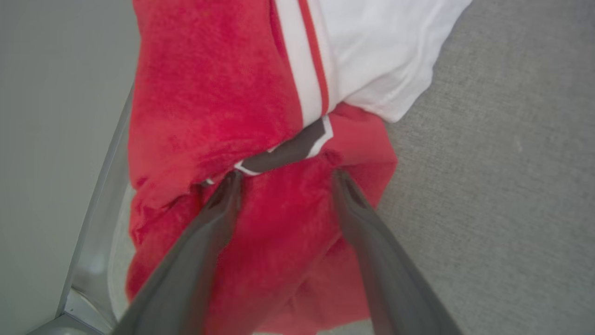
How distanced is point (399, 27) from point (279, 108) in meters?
0.067

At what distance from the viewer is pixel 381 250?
0.065 m

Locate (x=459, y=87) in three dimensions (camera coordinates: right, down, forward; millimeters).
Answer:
(89, -39, 121)

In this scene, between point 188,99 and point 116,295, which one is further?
point 116,295

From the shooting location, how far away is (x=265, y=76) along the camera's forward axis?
0.090 metres

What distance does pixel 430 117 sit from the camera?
123 mm

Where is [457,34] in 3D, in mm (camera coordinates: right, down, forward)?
(90, -70, 123)

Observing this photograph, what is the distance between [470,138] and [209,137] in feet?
0.428

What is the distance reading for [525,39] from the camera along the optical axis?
0.117m

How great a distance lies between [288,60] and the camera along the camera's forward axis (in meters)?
0.092

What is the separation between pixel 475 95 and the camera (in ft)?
0.391

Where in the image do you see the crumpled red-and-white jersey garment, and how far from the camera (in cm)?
(208,92), 9.1 cm

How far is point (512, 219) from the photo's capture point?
113 millimetres

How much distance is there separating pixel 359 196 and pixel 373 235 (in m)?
0.019

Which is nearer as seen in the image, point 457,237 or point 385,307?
point 385,307

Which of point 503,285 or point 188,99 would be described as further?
point 503,285

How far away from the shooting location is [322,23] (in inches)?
3.63

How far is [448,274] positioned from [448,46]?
12.5cm
